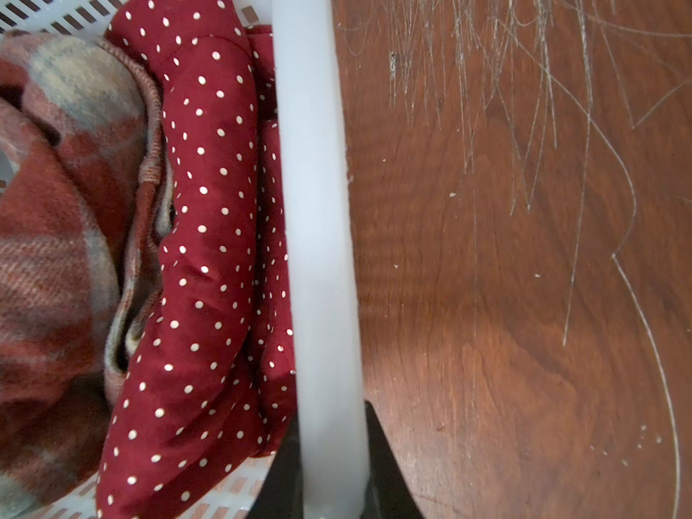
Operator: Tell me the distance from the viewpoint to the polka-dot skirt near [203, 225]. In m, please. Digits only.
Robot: 0.145
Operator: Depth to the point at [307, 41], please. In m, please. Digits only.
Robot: 0.070
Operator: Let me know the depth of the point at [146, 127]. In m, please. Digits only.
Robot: 0.163
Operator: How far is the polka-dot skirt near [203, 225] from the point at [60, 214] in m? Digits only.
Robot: 0.068
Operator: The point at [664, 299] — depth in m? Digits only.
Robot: 0.131
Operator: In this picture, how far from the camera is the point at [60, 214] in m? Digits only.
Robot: 0.139
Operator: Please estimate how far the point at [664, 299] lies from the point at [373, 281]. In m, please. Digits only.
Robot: 0.131
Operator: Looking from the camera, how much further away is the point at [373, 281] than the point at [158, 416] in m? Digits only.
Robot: 0.043
